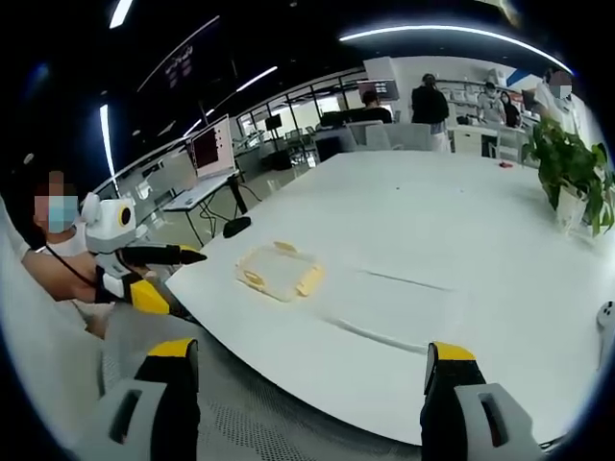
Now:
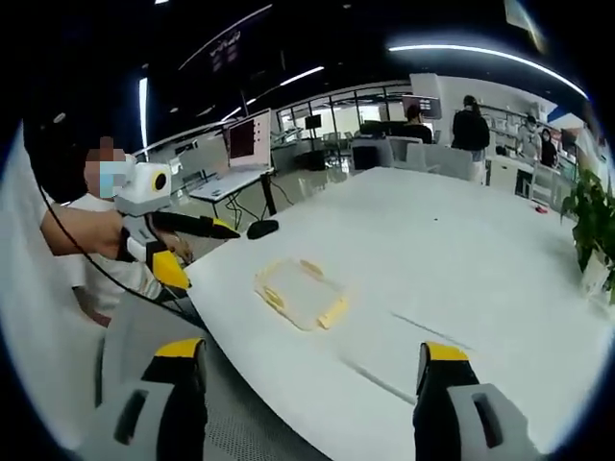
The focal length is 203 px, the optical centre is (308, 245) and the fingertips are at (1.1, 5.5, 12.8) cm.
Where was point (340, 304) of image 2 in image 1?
[316, 272]
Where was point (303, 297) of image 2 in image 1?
[280, 273]
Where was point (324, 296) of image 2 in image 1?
[300, 269]
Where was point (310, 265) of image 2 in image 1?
[283, 244]
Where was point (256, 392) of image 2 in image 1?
[249, 366]
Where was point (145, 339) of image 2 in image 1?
[141, 333]
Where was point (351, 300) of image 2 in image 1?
[326, 267]
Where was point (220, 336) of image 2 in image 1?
[209, 324]
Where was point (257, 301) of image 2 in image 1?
[239, 286]
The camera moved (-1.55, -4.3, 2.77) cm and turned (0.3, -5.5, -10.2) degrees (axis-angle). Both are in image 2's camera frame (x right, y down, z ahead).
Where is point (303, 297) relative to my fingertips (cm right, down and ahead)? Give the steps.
Same point in image 1: (280, 273)
Lens distortion: small
Corrected for the turn = (280, 273) rotated by (-0.3, 5.5, 10.2) degrees = (295, 270)
Disparity in y = 270 − 297 = -27 px
Pixels from centre = 270 − 245 = 25 px
Depth = (focal length × move down − pixels from centre × move ahead) ÷ disparity = (203 × (-4.3) − 25 × 2.77) ÷ (-27) = (-872.9 − 69.25) ÷ (-27) = -942.15 ÷ (-27) = 34.9 cm
Right of the camera ≈ -1.0 cm
Down from the camera ≈ 9.1 cm
Offset = (right, down, depth) − fingertips = (-1.0, 9.1, 34.9) − (1.1, 5.5, 12.8) = (-2.1, 3.6, 22.1) cm
If I closed now, would that point be between the fingertips? no
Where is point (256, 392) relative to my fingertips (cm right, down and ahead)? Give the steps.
Same point in image 1: (249, 366)
Lens distortion: too large to triangulate
Depth ≈ 21.4 cm
Right of the camera ≈ -7.1 cm
Down from the camera ≈ 19.7 cm
Offset = (right, down, depth) − fingertips = (-7.1, 19.7, 21.4) − (1.1, 5.5, 12.8) = (-8.2, 14.2, 8.6) cm
If I closed now, would that point be between the fingertips? no
